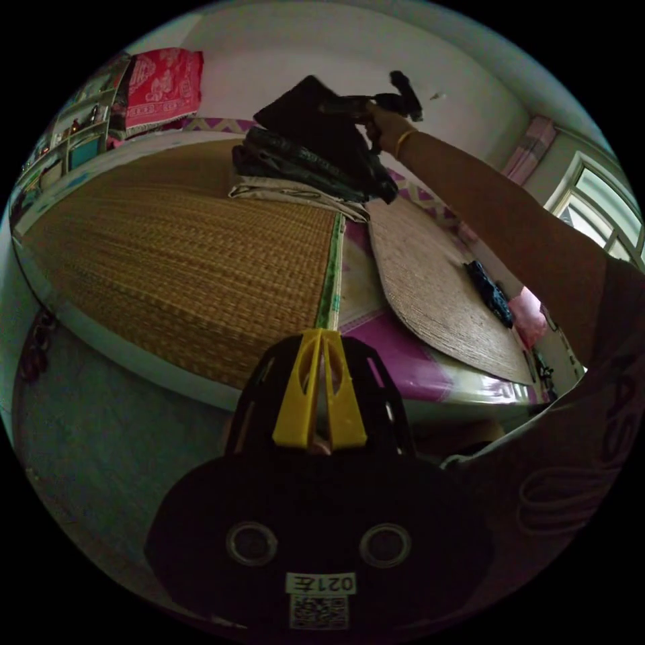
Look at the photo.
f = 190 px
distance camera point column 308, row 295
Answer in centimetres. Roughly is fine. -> 23 cm
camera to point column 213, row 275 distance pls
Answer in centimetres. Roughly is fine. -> 20 cm
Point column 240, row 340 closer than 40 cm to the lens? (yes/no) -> Yes
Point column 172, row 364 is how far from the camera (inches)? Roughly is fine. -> 6 in
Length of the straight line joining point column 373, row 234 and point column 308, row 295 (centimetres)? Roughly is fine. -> 36 cm
